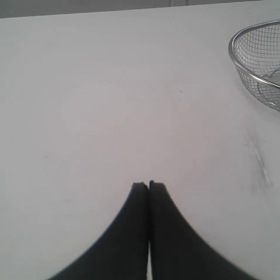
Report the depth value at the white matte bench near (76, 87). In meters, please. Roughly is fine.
0.43
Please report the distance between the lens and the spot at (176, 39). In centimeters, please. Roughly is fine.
54
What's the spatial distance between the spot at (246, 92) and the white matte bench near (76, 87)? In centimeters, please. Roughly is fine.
25
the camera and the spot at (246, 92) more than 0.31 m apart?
Yes
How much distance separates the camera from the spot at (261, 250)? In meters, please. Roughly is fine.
0.24
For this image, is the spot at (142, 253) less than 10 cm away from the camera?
Yes
